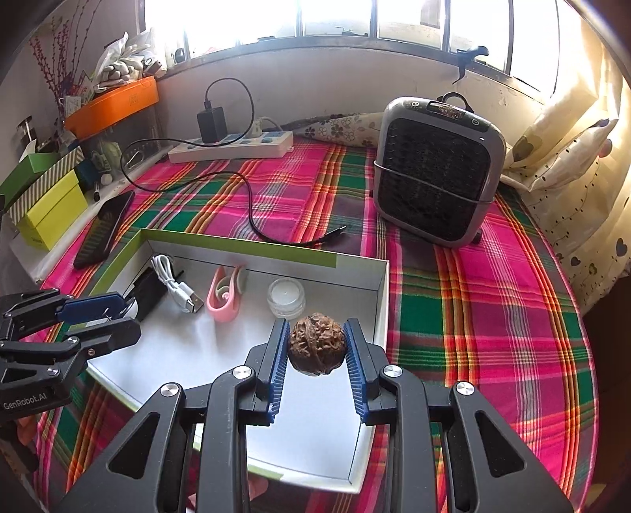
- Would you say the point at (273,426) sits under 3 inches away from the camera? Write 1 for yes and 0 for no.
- 0
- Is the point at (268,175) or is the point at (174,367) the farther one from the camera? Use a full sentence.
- Of the point at (268,175) and the point at (174,367), the more remote from the camera is the point at (268,175).
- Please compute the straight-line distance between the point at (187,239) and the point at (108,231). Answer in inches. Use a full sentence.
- The distance separating the point at (187,239) and the point at (108,231) is roughly 7.3 inches.
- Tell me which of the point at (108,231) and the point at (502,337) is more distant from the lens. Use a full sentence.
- Of the two, the point at (108,231) and the point at (502,337), the farther is the point at (108,231).
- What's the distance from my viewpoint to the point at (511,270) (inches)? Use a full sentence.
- Measured from the camera, the point at (511,270) is 7.9 inches away.
